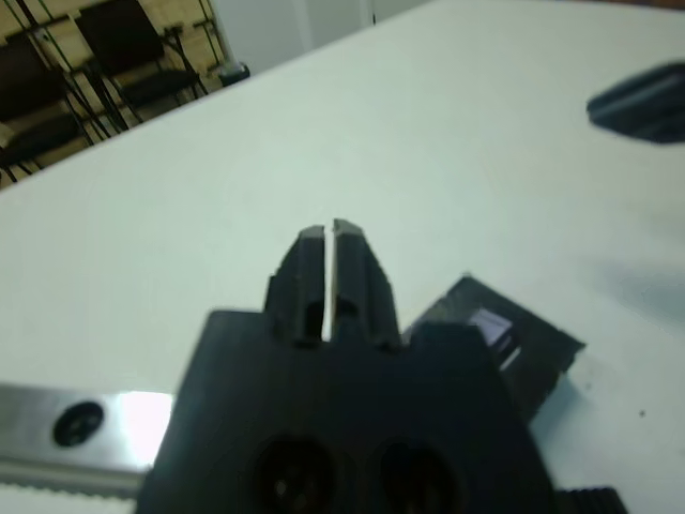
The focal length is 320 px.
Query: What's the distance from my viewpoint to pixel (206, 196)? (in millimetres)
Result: Approximately 356 millimetres.
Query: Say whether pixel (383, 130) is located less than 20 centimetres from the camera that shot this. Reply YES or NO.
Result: NO.
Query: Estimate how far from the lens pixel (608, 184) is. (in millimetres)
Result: 240 millimetres.
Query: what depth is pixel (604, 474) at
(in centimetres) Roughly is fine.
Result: Maybe 12 centimetres.
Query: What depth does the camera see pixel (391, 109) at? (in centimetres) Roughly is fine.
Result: 41 centimetres or so.
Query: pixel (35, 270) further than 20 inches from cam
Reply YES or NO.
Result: NO.
